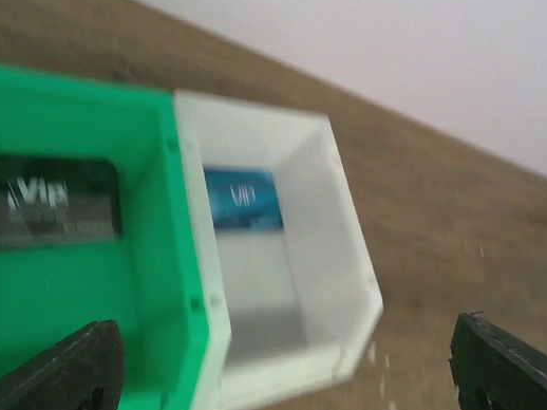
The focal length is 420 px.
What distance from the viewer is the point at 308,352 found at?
0.266 metres

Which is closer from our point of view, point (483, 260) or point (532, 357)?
point (532, 357)

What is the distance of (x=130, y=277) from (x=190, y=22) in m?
0.253

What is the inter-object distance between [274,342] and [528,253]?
1.368 ft

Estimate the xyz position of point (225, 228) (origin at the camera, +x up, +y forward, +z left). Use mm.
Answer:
(-18, 311, 36)

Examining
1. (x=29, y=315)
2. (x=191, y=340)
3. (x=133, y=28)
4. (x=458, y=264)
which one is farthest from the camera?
(x=458, y=264)

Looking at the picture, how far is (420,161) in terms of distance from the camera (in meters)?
0.496

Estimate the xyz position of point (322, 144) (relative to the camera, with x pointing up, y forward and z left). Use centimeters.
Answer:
(4.5, 30.4, -3.6)

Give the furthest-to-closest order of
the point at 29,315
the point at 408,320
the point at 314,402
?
1. the point at 408,320
2. the point at 314,402
3. the point at 29,315

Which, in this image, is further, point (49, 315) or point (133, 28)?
point (133, 28)

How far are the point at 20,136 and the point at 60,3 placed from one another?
0.154 meters

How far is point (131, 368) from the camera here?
0.813ft

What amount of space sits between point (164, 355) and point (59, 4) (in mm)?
281

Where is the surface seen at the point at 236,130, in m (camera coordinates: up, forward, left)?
(0.051, 0.284, 0.026)

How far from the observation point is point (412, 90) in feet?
1.581

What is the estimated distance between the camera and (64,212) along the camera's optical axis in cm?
25.0

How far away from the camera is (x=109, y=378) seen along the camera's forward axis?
0.091 meters

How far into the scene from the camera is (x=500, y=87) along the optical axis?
0.479 meters

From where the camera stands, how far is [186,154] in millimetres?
233

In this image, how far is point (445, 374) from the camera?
0.378m

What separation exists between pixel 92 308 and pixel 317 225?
6.26 inches
